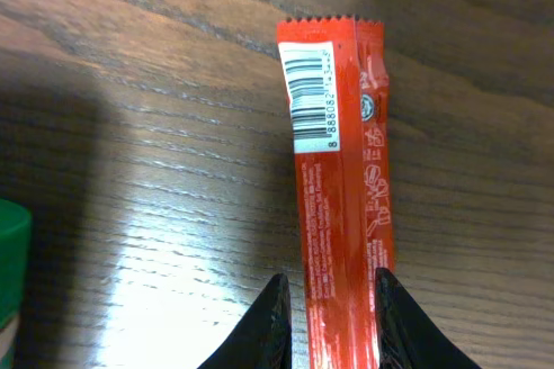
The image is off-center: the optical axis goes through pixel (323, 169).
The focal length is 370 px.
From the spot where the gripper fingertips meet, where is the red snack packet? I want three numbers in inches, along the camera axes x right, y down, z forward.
(0.1, -2.8, 0.4)

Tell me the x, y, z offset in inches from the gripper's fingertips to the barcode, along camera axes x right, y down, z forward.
(-0.2, -2.6, 0.5)

